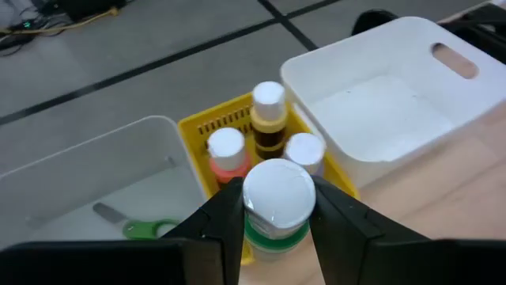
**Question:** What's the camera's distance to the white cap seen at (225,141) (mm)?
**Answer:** Its depth is about 189 millimetres.

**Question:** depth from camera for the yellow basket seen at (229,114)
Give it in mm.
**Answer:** It's 280 millimetres away.

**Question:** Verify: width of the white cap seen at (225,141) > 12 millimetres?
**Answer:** Yes

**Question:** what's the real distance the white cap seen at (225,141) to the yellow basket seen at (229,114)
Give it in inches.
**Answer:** Close to 3.8 inches.

